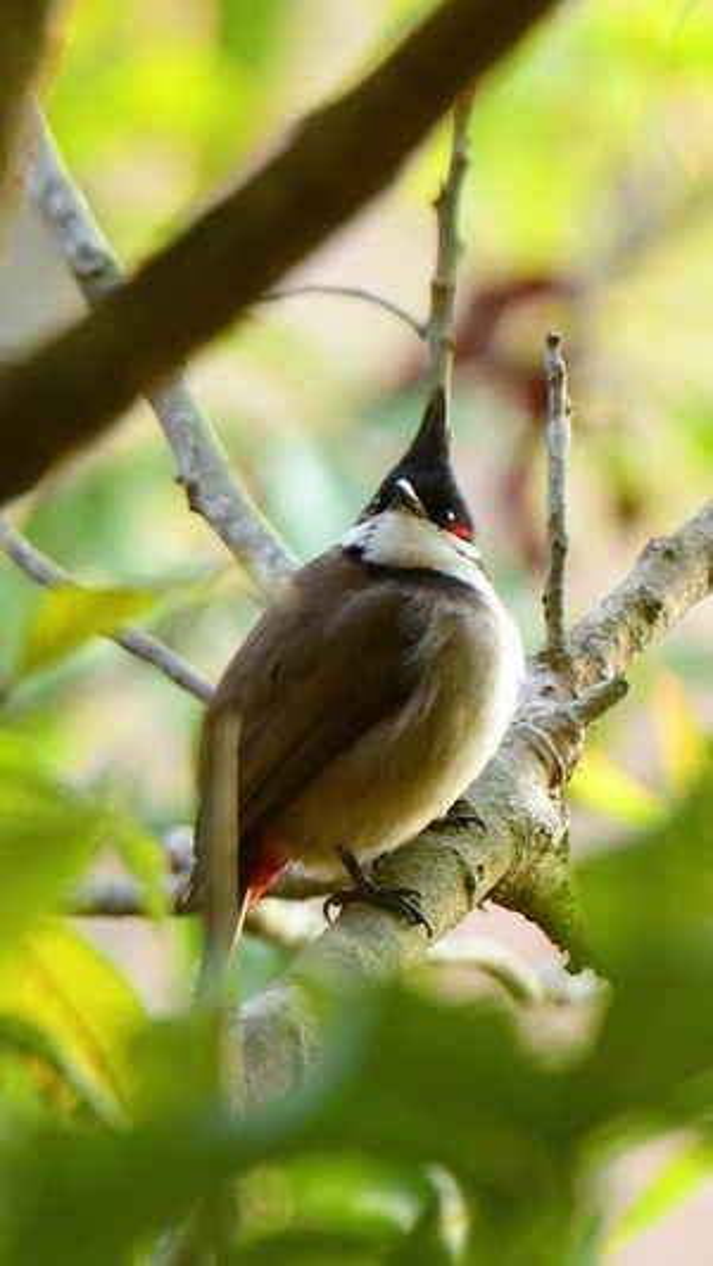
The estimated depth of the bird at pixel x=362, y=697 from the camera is 735 mm.
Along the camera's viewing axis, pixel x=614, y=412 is 828 mm out.
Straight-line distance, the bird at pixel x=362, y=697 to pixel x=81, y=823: 390 mm.
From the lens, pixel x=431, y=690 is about 735 mm away.
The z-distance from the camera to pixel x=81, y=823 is 346 mm.
